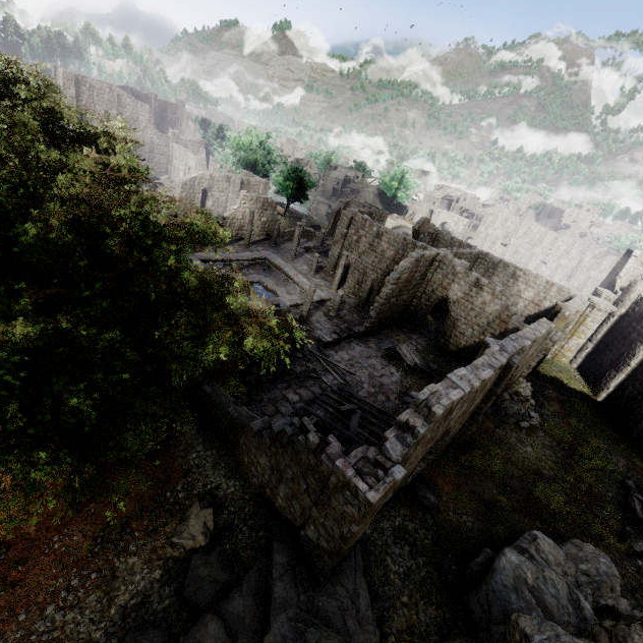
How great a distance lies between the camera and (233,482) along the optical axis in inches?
521

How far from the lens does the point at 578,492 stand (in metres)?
16.6

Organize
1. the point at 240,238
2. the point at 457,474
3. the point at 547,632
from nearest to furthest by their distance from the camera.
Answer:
the point at 547,632 < the point at 457,474 < the point at 240,238

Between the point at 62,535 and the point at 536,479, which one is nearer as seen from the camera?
the point at 62,535

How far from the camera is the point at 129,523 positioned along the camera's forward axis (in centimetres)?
1117

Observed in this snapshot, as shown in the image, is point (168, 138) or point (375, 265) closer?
point (375, 265)

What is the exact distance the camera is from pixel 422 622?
34.7 feet

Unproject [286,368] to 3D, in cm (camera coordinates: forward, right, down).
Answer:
(1879, -204, 273)

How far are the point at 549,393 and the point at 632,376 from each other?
18.1ft

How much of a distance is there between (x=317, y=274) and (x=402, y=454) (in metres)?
26.5

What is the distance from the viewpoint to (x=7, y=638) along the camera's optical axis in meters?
8.32

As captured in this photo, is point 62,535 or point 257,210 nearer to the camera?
point 62,535

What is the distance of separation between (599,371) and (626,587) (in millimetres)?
18821

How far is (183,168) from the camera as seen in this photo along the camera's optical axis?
5375cm

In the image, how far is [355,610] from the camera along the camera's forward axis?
1007cm

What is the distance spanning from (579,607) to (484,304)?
18.0 m

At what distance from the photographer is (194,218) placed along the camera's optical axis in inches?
323

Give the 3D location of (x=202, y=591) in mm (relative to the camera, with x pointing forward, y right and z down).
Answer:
(9732, -3552, 8080)

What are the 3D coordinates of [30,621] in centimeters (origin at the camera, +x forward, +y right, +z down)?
(868, -780, 801)

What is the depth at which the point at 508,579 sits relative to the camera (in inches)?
432

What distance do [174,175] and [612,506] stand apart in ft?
220

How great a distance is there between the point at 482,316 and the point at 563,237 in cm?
4944

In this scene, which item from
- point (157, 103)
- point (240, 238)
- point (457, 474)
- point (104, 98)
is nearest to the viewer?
point (457, 474)
